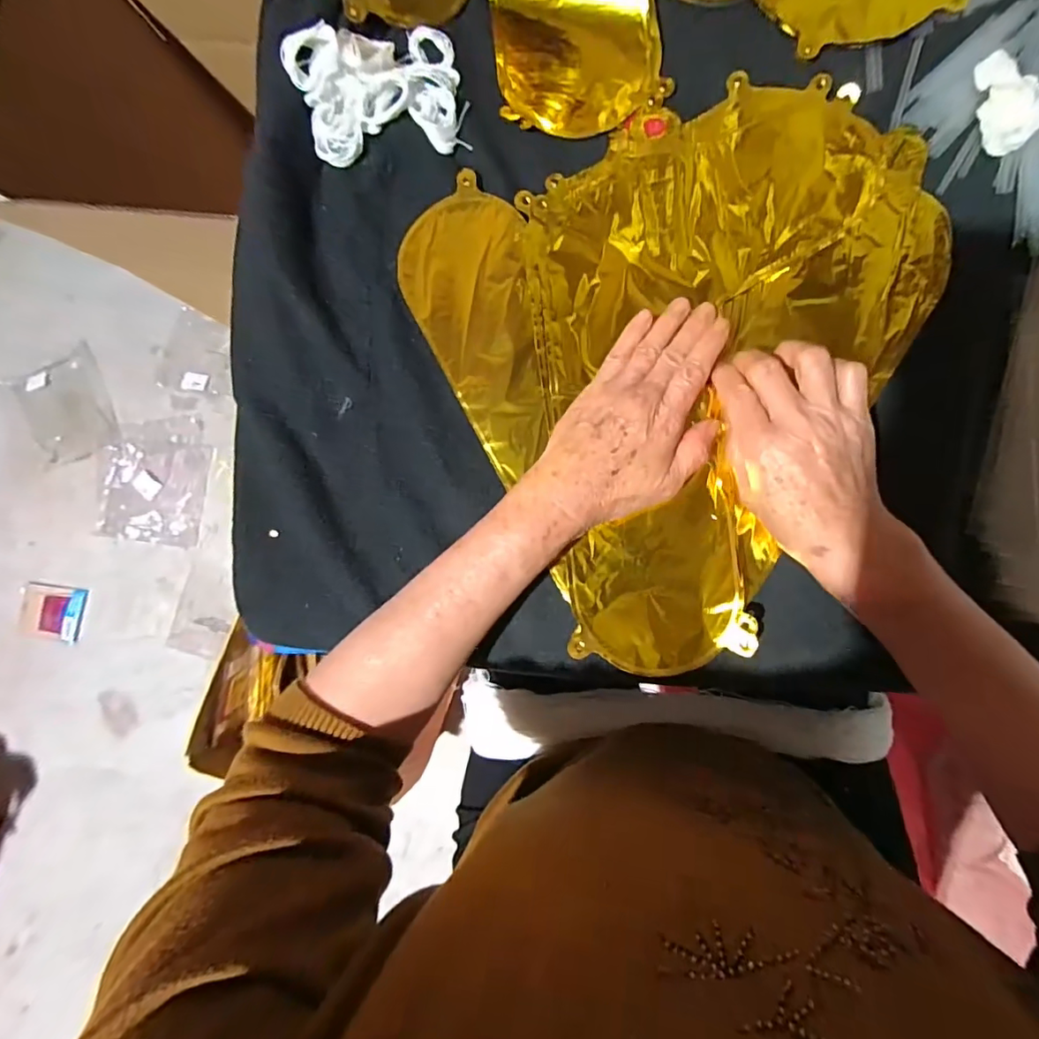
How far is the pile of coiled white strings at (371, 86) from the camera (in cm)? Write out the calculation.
Edges: (286, 72), (459, 72)
Physical size ≈ 13.2 cm
Size in pixels = 459 − 286 = 173 px
Focal length ≈ 510 px
Distance = focal length × physical size / size in pixels = 510 × 13.2 / 173 = 38.9 cm
